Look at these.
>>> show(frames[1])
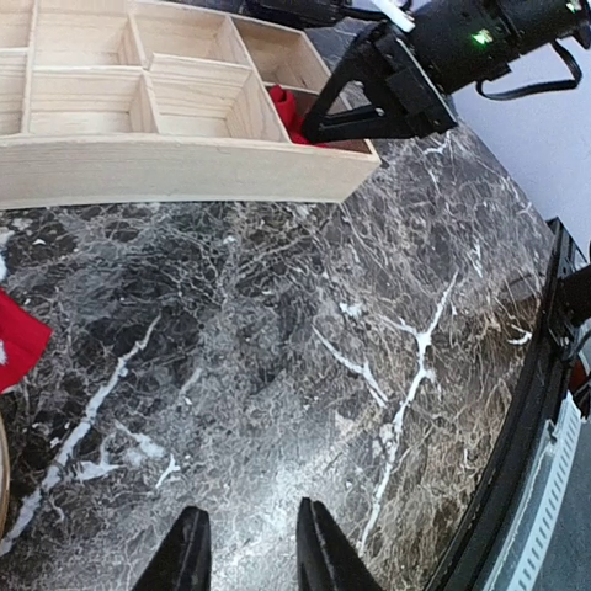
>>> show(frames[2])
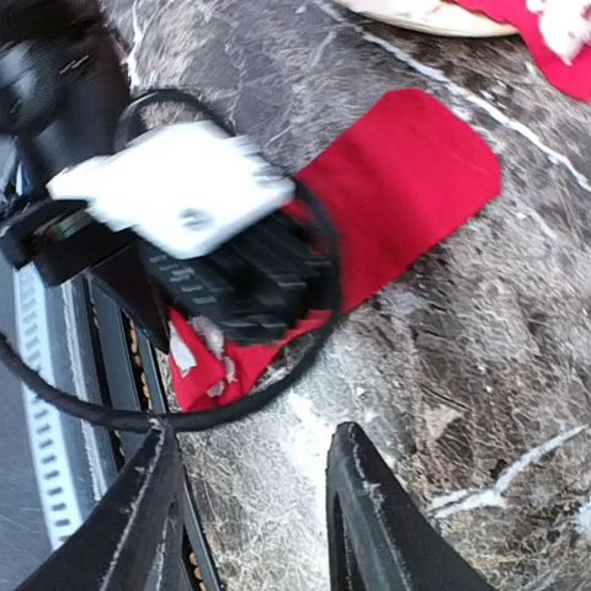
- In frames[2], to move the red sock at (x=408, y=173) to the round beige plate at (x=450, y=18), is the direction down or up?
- up
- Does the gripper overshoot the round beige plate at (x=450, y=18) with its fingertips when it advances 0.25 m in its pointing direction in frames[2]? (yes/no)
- yes
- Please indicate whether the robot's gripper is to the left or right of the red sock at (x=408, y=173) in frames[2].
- left
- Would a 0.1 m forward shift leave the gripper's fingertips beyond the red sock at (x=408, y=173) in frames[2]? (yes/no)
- no
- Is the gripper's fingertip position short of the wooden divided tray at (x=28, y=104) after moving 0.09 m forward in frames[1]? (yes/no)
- yes
